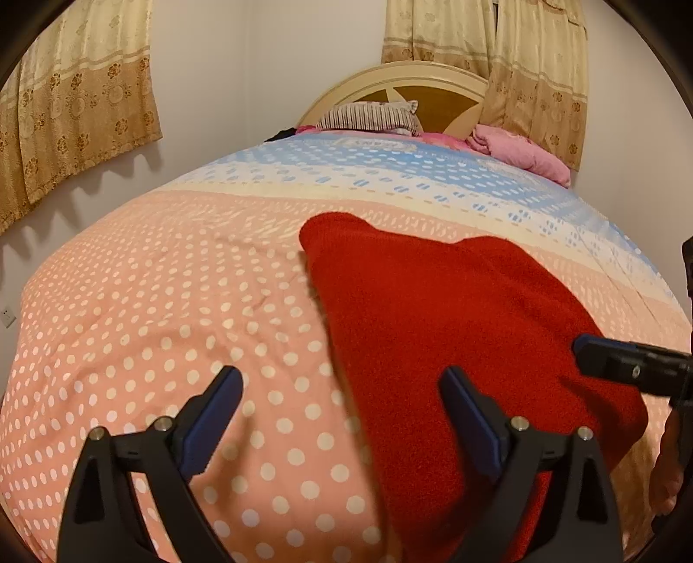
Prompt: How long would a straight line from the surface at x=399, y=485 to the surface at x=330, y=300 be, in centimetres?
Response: around 12 cm

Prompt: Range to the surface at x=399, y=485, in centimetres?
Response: around 9 cm

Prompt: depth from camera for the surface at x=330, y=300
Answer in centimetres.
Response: around 18 cm

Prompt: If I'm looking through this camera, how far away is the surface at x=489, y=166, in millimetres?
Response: around 813 mm

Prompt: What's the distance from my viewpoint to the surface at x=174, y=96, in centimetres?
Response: around 103 cm

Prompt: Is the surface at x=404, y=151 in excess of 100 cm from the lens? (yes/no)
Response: no

